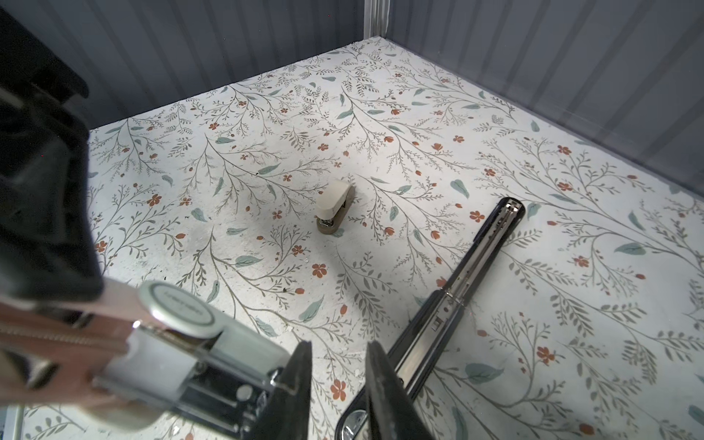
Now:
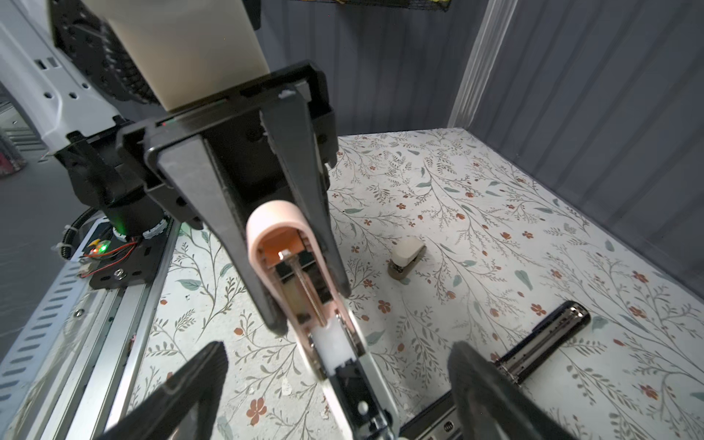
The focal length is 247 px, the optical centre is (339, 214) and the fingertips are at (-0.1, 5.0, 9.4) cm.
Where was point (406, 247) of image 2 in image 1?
[330, 195]
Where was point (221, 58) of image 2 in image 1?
out of view
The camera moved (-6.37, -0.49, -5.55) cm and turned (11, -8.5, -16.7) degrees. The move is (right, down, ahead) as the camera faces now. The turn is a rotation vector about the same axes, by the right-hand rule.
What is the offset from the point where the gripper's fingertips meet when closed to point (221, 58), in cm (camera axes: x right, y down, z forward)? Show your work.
Same point in image 1: out of view, so can't triangulate
Depth by eye ≈ 10.9 cm
Right of the camera ≈ -5.2 cm
Down from the camera ≈ -6.4 cm
Offset = (right, down, depth) − fingertips = (-5.2, -6.4, 10.9) − (-0.1, 5.0, 9.4) = (-5.1, -11.4, 1.5) cm
Between the fingers? no
